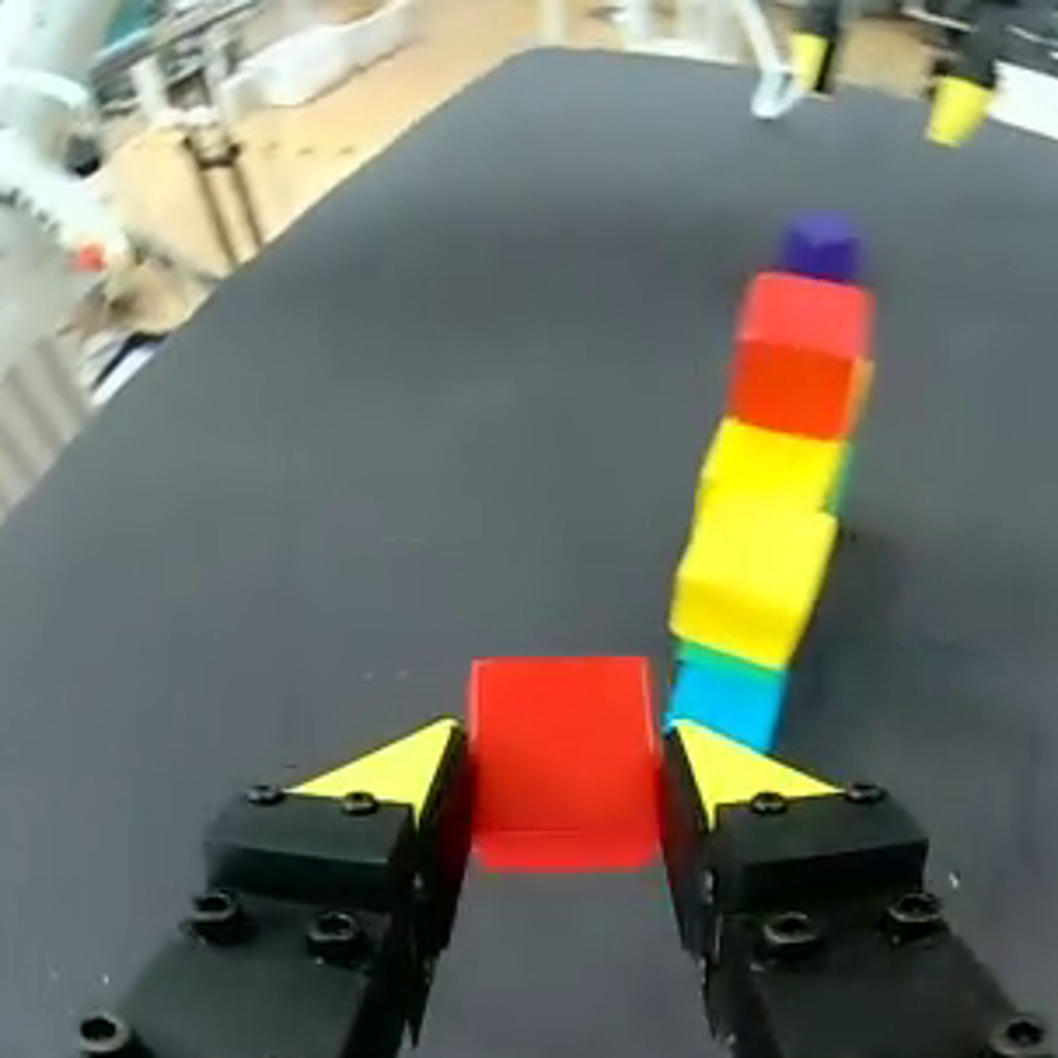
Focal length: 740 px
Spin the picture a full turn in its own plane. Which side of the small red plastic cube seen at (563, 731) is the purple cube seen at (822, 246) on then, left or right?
Right.
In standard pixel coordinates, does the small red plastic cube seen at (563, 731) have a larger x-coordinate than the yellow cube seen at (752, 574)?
No.
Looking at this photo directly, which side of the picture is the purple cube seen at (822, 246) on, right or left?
Right.
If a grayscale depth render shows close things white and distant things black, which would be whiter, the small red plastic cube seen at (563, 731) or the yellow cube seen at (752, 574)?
The small red plastic cube.
